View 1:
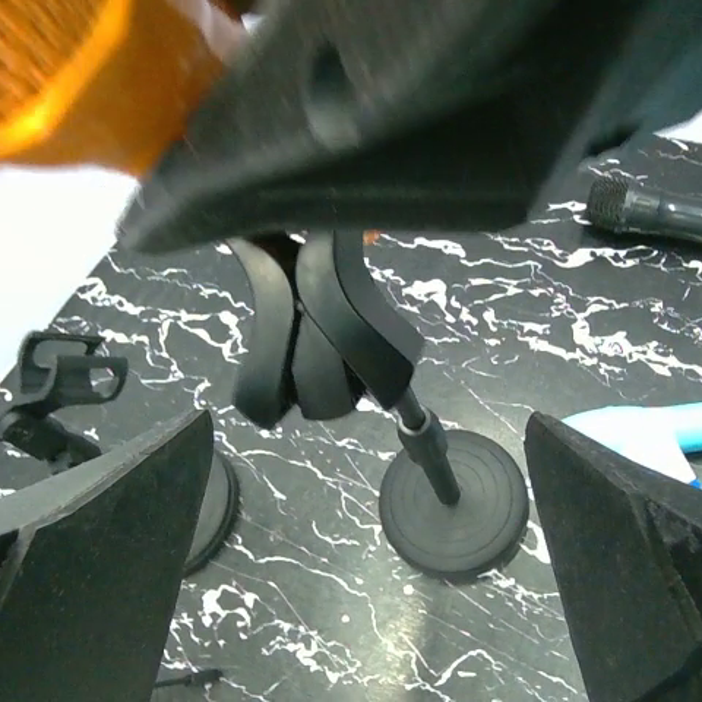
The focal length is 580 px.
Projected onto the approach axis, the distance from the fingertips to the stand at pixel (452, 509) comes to 10 cm.
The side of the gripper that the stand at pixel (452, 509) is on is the right.
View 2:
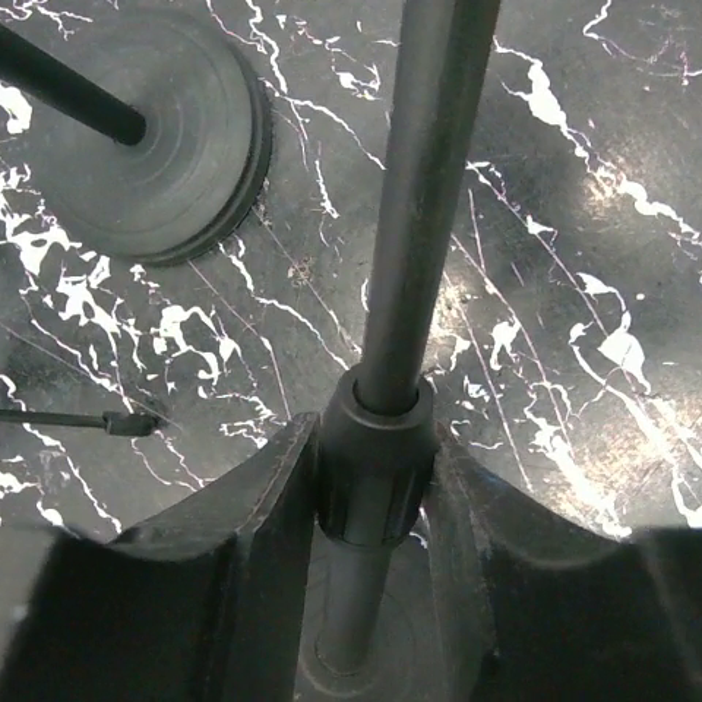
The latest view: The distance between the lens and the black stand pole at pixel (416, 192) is 8 cm.
